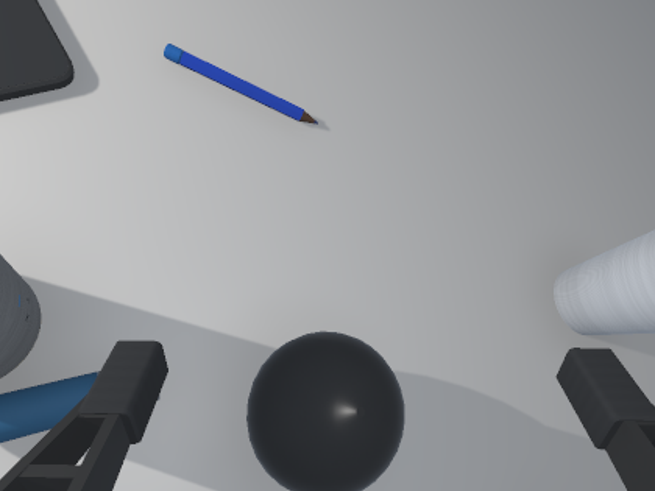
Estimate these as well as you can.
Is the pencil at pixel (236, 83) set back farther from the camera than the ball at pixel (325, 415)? Yes.
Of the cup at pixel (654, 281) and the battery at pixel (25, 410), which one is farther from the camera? cup
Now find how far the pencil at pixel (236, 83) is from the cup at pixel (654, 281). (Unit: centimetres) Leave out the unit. 27.0
